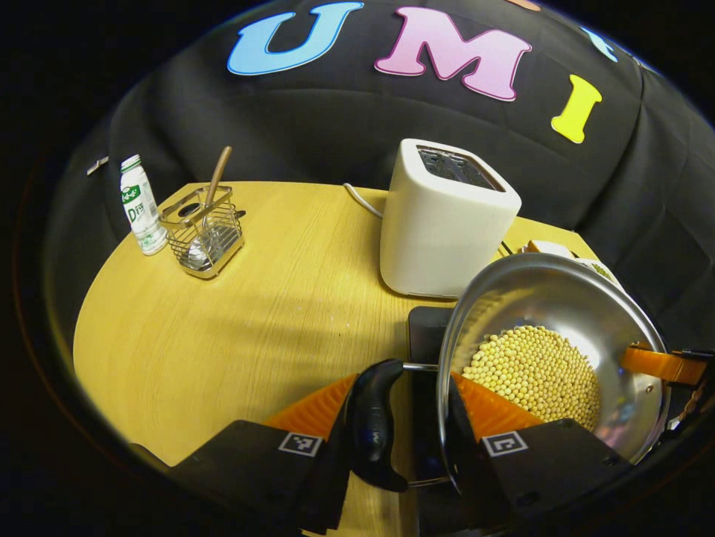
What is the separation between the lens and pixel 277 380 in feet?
0.682

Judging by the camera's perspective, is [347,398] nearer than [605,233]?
Yes

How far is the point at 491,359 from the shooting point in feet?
0.532

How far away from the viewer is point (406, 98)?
0.424m

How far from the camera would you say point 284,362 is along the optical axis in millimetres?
224

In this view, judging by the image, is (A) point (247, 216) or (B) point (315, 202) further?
(B) point (315, 202)

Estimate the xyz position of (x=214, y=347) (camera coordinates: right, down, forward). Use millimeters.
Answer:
(-168, 97, 224)

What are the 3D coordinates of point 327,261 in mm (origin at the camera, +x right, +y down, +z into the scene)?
(-43, -11, 339)

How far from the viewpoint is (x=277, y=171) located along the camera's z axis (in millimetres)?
583

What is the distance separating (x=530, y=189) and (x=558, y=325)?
60.3 cm

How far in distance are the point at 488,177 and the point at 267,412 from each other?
1.214 ft

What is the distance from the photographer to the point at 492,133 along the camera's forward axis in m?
0.456

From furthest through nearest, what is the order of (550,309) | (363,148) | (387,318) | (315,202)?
(363,148), (315,202), (387,318), (550,309)

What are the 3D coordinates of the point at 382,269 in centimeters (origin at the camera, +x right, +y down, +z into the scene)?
(3.0, 0.2, 29.2)

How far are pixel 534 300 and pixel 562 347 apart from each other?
0.229 feet

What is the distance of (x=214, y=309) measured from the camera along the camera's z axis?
260 millimetres

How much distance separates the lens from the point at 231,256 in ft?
1.065

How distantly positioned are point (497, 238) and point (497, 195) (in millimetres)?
52

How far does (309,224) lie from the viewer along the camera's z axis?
1.304 ft

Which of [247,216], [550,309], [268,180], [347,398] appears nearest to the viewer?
[347,398]

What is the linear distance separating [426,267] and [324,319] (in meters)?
0.131

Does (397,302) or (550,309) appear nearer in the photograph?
(550,309)

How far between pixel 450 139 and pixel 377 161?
198 mm
